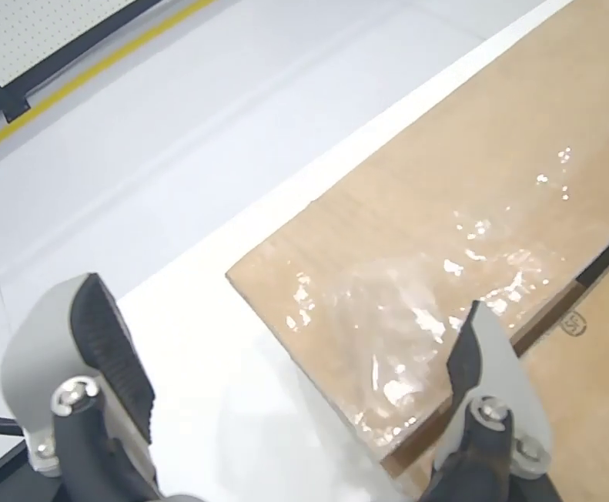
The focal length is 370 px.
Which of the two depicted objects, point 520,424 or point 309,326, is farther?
point 309,326

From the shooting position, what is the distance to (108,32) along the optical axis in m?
1.876

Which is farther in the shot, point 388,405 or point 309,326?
point 309,326

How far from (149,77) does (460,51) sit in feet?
4.320

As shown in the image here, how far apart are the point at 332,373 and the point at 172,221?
1.217 metres

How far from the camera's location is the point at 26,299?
120.0cm

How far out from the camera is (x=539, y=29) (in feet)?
0.782

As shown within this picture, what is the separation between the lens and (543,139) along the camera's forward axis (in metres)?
0.184

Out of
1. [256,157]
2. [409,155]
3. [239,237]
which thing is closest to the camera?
[409,155]

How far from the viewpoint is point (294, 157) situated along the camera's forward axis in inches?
51.31

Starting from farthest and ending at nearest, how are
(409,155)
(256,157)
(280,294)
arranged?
1. (256,157)
2. (409,155)
3. (280,294)

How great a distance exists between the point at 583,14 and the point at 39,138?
202.3 cm

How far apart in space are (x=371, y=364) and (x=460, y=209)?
0.084 m

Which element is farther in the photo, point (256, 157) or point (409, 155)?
point (256, 157)

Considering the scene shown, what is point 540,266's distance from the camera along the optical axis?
0.483 ft

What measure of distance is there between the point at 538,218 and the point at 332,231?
3.50 inches

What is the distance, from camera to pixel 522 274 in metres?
0.147

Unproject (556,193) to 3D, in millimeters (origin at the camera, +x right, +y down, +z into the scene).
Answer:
(109, -25, 164)

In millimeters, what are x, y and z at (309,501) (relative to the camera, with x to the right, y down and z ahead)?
(5, 195, 267)

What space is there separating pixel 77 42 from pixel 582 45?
7.352 ft

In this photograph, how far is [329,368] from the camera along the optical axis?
144mm

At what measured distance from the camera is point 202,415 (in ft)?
1.029

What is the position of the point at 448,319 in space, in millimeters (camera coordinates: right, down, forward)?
(56, 27, 144)
